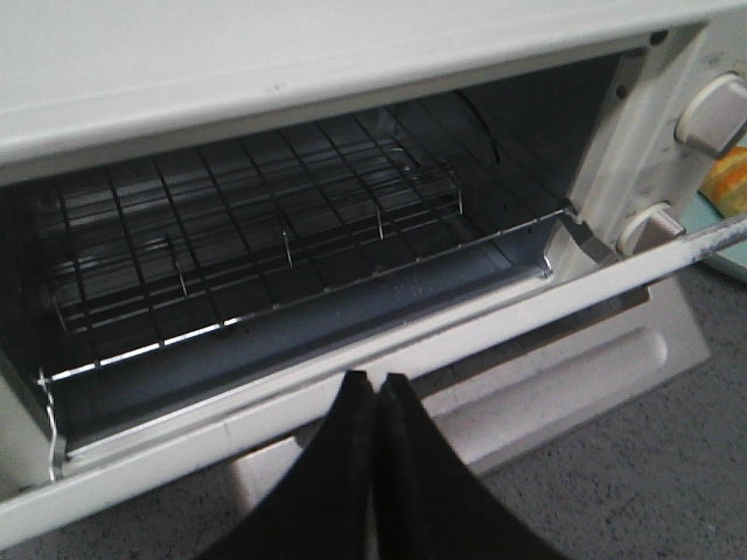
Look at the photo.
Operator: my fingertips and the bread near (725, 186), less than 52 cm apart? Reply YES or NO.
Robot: YES
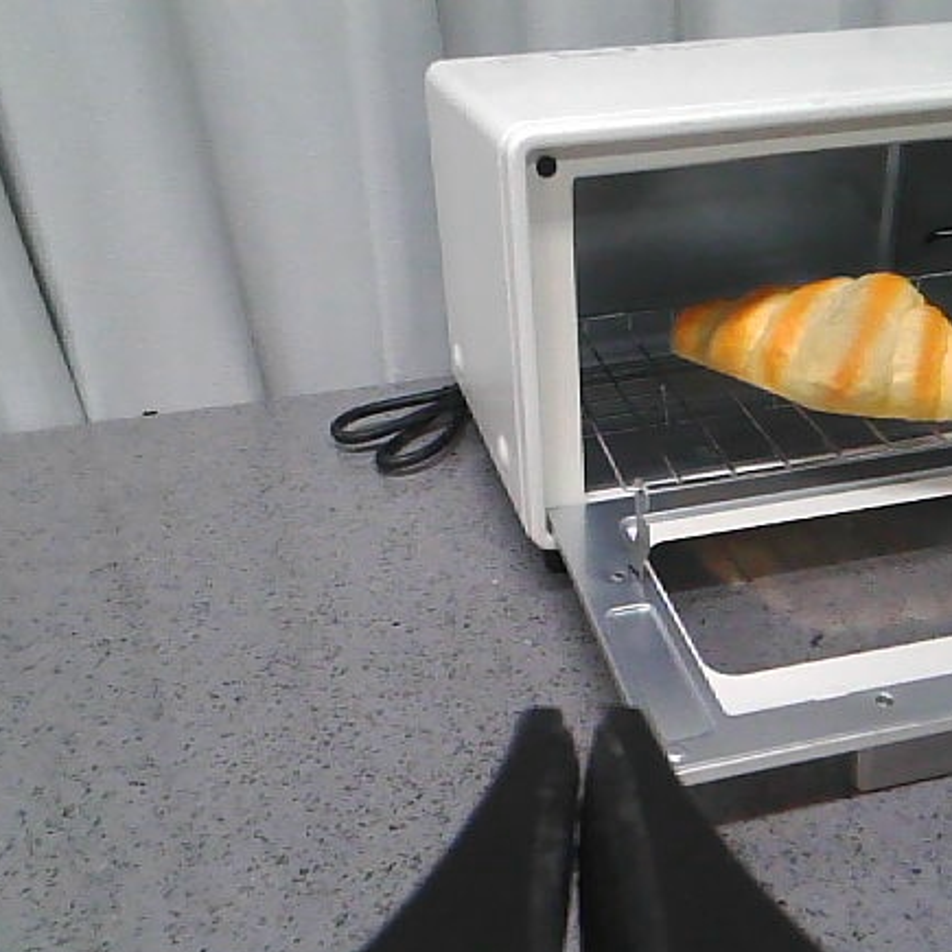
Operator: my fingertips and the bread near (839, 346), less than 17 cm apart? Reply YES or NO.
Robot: NO
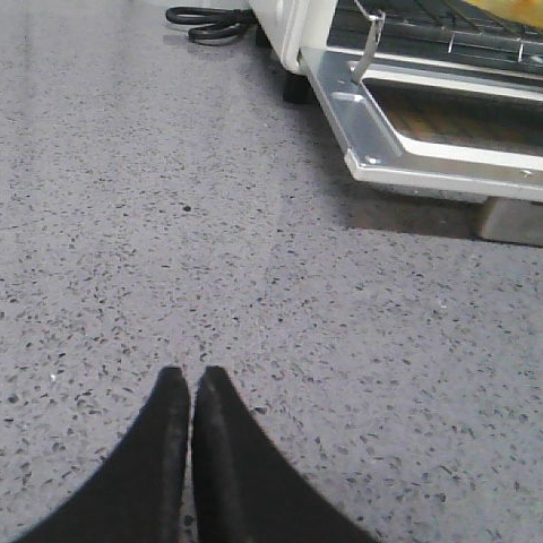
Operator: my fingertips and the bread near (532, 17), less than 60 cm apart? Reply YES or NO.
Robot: YES
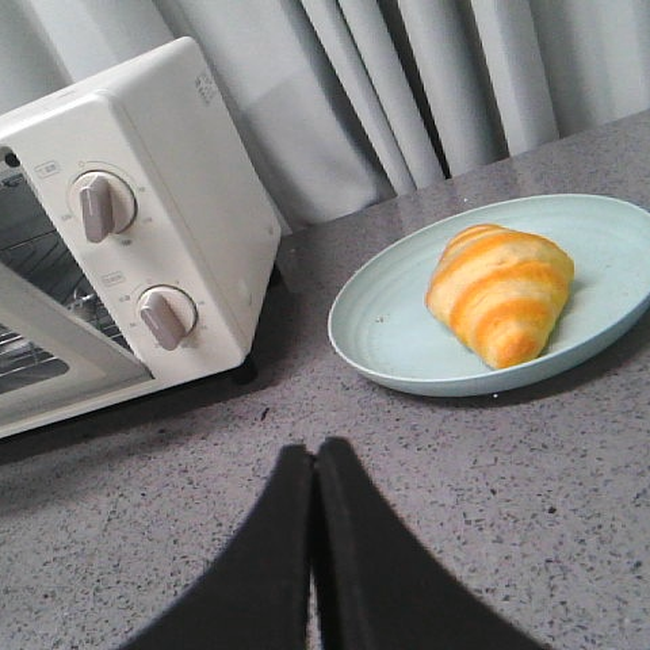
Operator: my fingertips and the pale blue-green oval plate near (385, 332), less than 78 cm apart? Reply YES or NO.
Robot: YES
